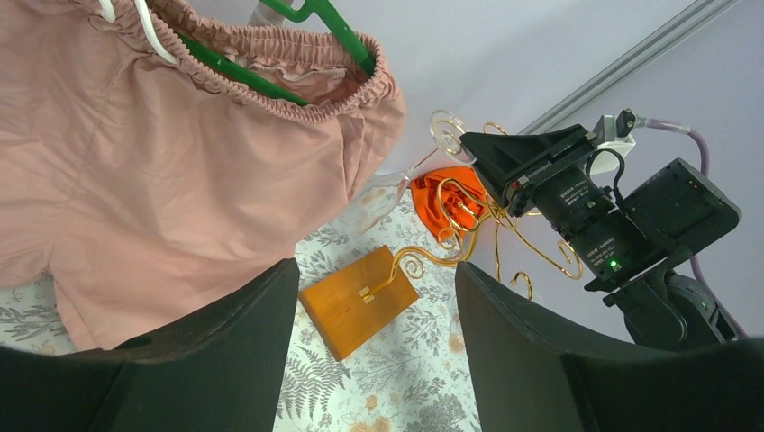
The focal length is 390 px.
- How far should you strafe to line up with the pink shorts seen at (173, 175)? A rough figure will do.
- left by 7 in
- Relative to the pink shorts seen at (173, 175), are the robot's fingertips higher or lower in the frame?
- lower
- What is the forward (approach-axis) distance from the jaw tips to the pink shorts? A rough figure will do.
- 7 in
